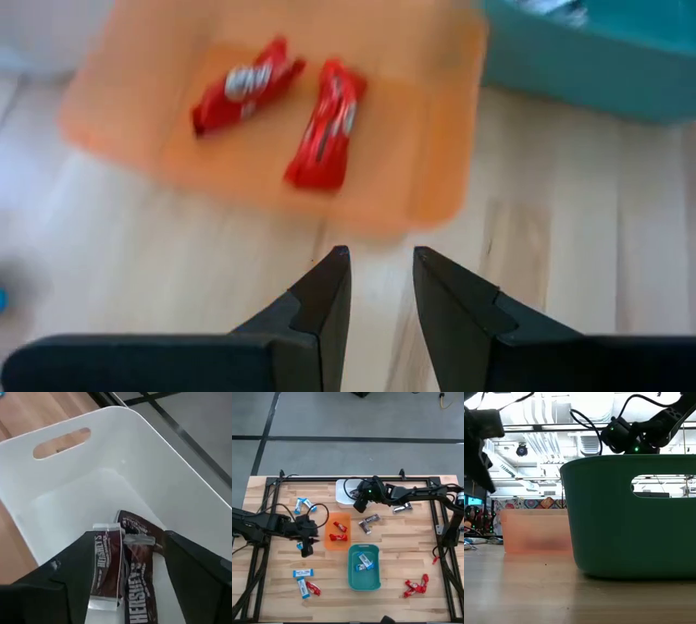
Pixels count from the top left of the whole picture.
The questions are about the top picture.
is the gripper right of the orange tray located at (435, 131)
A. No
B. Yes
A. No
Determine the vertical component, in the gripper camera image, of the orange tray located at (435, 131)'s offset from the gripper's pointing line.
0.020 metres up
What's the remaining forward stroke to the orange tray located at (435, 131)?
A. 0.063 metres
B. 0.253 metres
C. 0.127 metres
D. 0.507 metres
C. 0.127 metres
